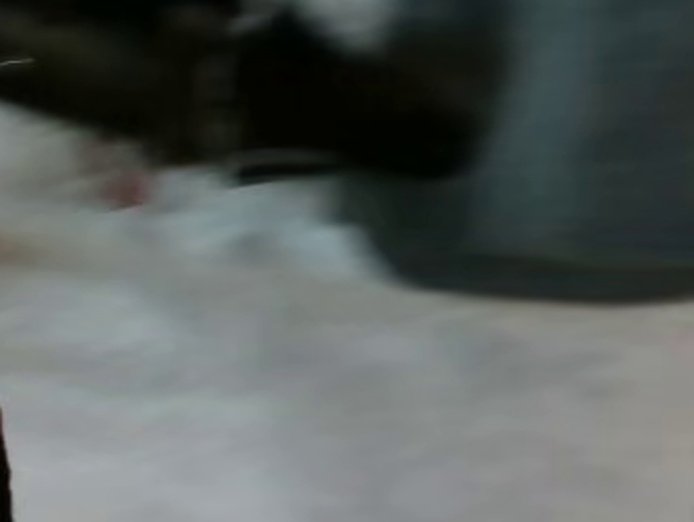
The 3D distance between point [404, 319] and point [534, 273] comes to 5 centimeters.
The distance from the camera to point [136, 285] is 49 centimeters.
The depth at point [329, 340] is 42 centimeters.
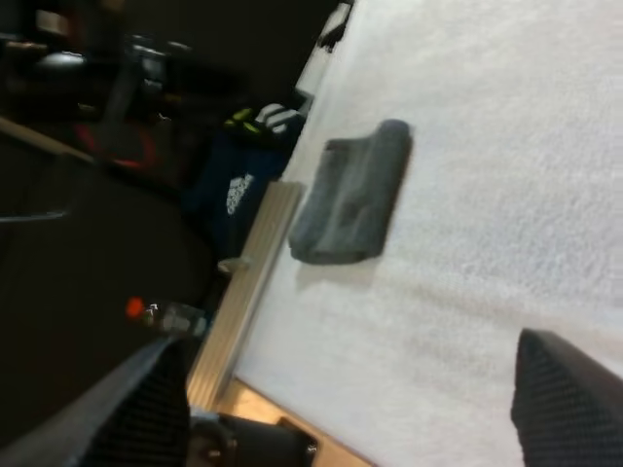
The 3D distance between point [484, 99] and point [227, 233] comes to 81 centimeters.
The distance from the camera to point [227, 233] is 128 centimeters.
The depth at point [459, 287] is 50 centimeters.
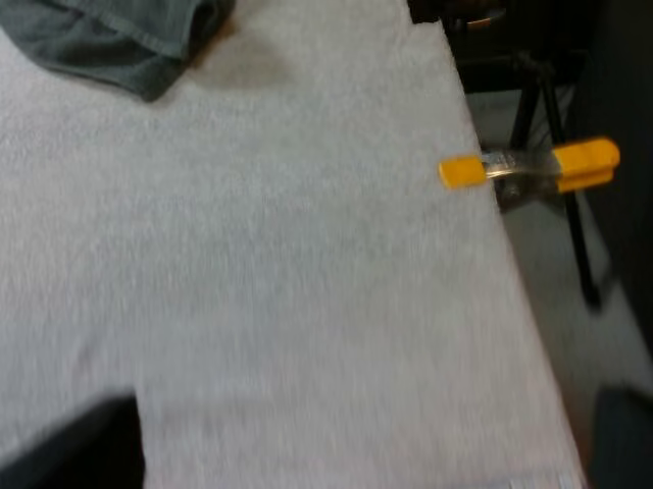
The 3D distance between point [466, 383] and point [344, 15] comes to 37 centimeters.
The distance from the camera to point [99, 271] is 45 centimeters.
The depth at point [88, 331] is 43 centimeters.
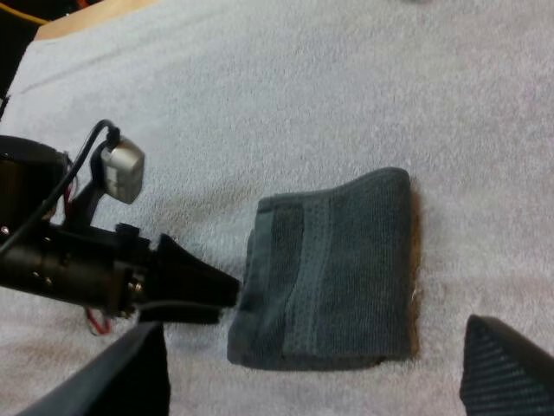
The 3D distance between point [306, 365] and point [345, 328] comes to 4 centimeters.
The distance from the camera to point [375, 347] is 35 centimeters.
The depth at point [345, 328] is 36 centimeters.
